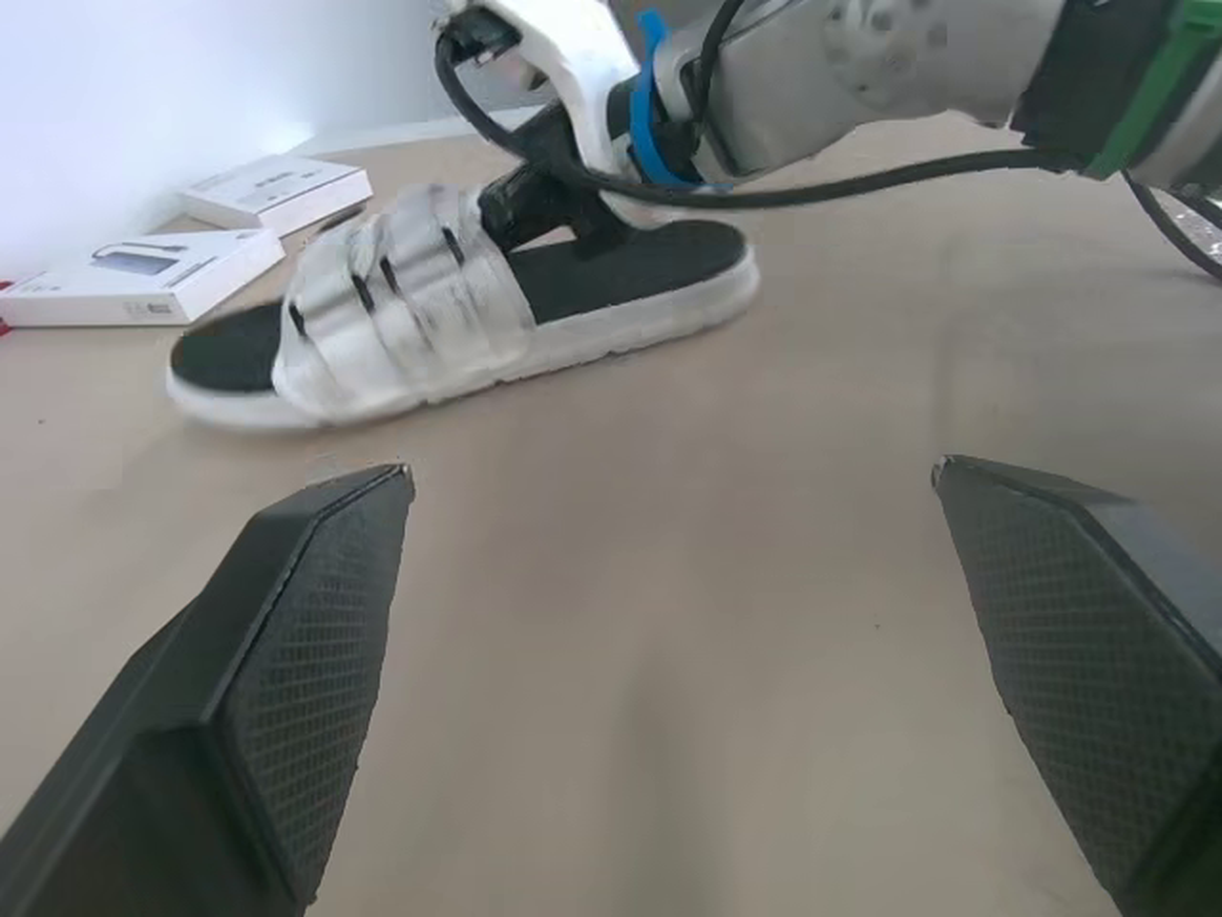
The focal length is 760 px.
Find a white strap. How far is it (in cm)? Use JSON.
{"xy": [405, 300], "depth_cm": 28.7}
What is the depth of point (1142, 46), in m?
0.208
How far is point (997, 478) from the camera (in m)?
0.087
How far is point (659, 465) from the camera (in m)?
0.264
